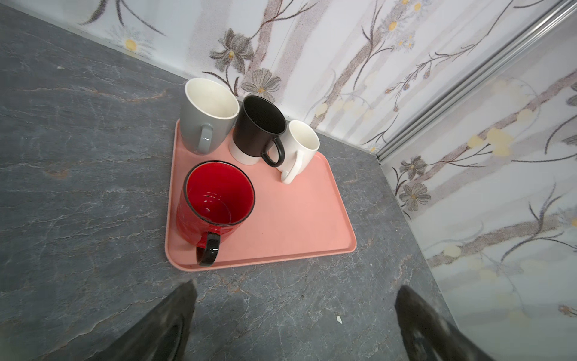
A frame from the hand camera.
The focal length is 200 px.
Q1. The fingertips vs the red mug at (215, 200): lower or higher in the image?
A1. lower

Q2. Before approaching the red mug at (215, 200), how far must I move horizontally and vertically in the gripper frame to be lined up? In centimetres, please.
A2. left 12.5 centimetres and down 8.7 centimetres

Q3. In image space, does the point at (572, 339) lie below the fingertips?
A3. yes

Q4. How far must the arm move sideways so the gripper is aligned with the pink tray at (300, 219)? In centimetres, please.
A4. right 1.4 centimetres

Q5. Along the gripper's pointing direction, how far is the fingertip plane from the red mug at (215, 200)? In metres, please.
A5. ~0.215 metres

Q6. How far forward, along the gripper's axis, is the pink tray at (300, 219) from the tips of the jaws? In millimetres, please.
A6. ~278 millimetres

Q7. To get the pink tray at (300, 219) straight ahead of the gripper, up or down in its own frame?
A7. down

